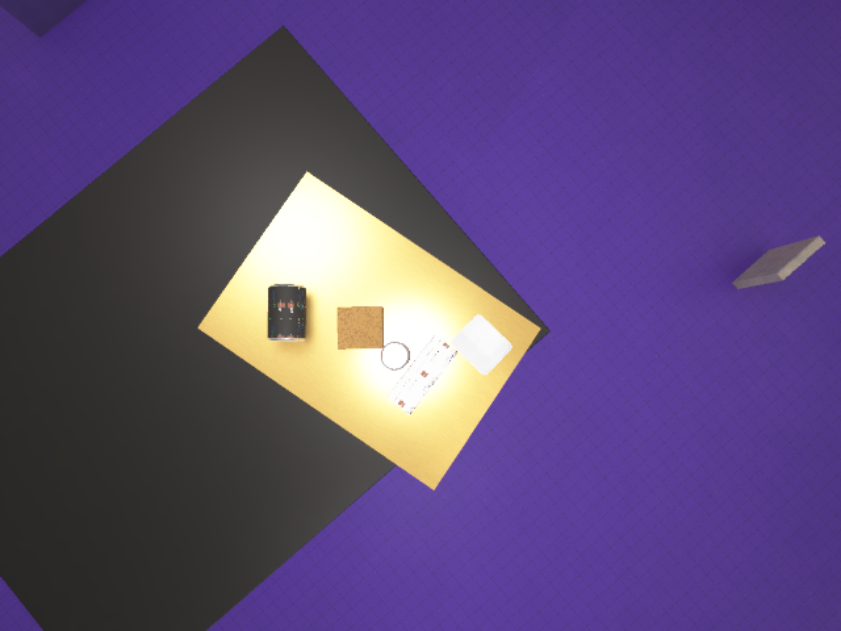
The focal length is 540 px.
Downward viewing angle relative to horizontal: 86°
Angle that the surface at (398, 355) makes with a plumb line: 89°
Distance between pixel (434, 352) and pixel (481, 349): 25.8 cm
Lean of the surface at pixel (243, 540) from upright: 90°
